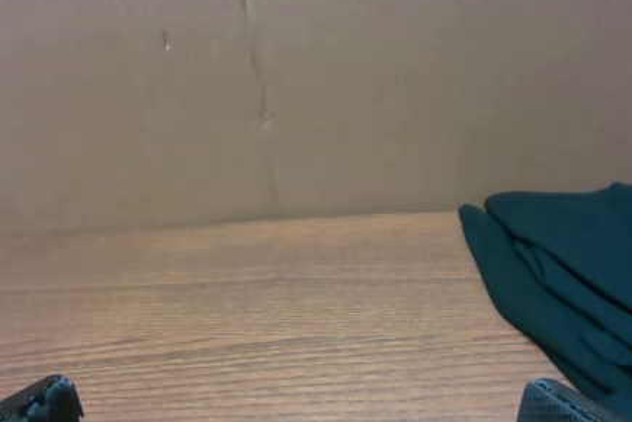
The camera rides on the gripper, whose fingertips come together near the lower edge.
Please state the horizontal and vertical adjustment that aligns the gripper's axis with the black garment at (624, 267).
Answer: Right: 288 mm, then down: 132 mm
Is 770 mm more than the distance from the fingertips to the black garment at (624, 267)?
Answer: Yes
